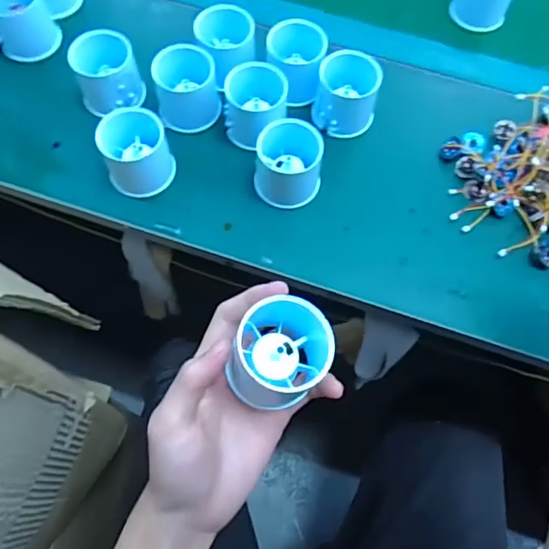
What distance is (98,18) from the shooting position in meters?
0.533

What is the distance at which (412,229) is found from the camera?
1.424 ft

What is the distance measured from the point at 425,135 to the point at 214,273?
27.6 centimetres

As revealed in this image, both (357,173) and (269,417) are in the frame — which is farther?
(357,173)

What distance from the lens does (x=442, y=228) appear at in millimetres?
431

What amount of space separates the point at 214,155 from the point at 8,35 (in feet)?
0.734

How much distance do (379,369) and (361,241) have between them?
0.213 meters

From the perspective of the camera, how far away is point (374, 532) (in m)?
0.562

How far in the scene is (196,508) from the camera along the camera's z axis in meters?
0.289

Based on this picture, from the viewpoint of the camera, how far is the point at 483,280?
1.353 feet

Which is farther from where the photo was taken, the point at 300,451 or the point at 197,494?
the point at 300,451

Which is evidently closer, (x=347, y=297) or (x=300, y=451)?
(x=347, y=297)

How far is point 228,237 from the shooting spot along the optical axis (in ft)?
1.398

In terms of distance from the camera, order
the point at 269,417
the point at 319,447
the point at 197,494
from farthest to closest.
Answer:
the point at 319,447 → the point at 269,417 → the point at 197,494

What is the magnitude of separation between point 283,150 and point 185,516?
11.59 inches

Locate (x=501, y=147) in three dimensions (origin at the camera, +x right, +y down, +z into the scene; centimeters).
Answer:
(20.3, -11.4, 45.6)

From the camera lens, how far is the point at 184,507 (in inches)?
11.17

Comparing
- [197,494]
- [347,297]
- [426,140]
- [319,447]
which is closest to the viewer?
[197,494]

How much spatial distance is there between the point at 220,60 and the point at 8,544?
432mm

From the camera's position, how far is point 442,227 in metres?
0.432

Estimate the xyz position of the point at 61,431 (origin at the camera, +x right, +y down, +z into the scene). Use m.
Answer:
(-0.177, 0.130, 0.423)

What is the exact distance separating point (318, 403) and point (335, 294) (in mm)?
674

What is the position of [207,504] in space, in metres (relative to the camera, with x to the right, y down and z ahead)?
(-0.039, 0.132, 0.293)
